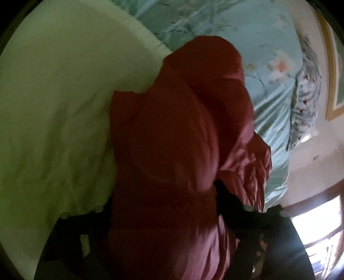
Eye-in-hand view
For this image, is the camera closer to the spot at pixel (154, 60) or not, when compared with the spot at pixel (80, 92)?
Answer: No
Tell me the distance from the viewpoint to the spot at pixel (78, 122). I need it in cm. No need to be exact. Don't use digits.
Answer: Nine centimetres
Checking: how far is the spot at pixel (67, 144) from my camera right now? I need it in cm. No need to be exact. Don't use digits.
Answer: Eight centimetres
What depth does the camera see the spot at pixel (175, 189) at? I need it in cm. No need to be exact. Don't use digits.
Answer: Seven centimetres
Report the depth value at the spot at pixel (80, 133). I need it in cm. No need to be exact. Don't use digits.
Answer: Nine centimetres
What's the depth of the spot at pixel (95, 178) in this frame? I need it in cm. No need to be exact. Don't use digits.
Answer: Nine centimetres
how far is it the spot at pixel (67, 144) to the spot at pixel (80, 92)
I need it in cm. No need to be exact. Don't use digits.
Answer: Five centimetres
Straight-line distance, the spot at pixel (78, 122) to the spot at pixel (175, 189)? I need it in cm. No need to be exact. Don't use digits.
Answer: Nine centimetres
